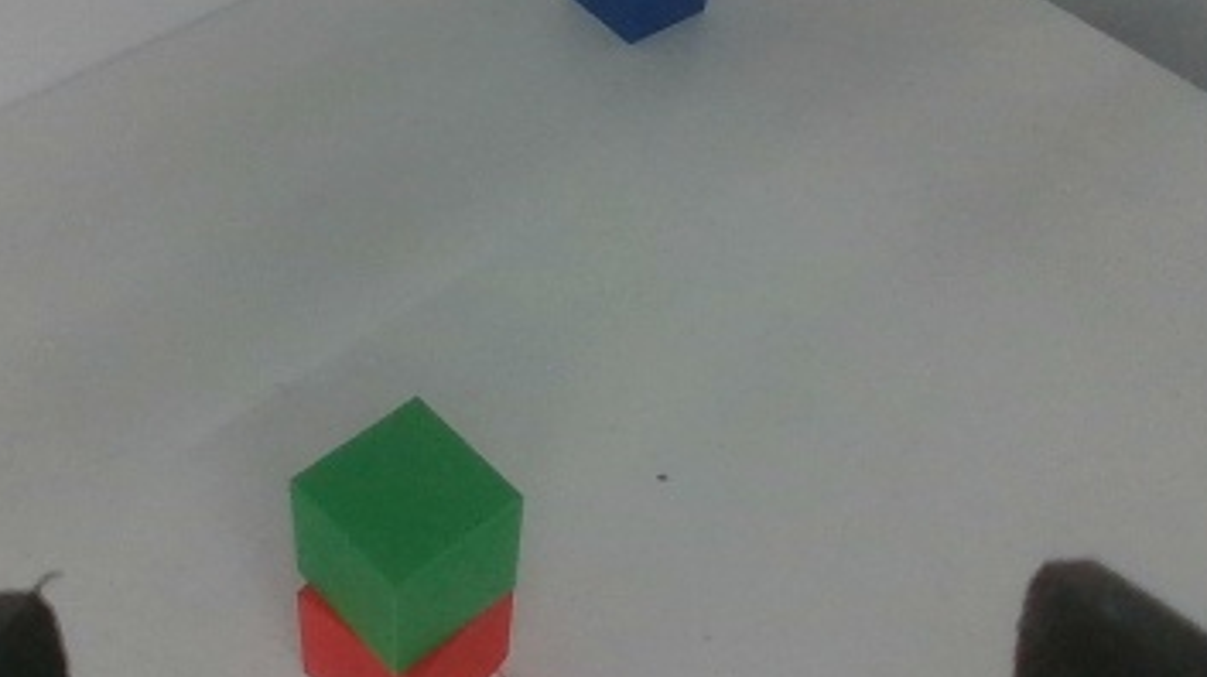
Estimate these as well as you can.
If the wrist turned the camera away from the green cube seen at <405, 504>, would it be turning right or left?
[a] right [b] left
[a] right
If the robot was trying to centre the green cube seen at <405, 504>, did its aim overshoot to the right?
[a] no [b] yes
[b] yes
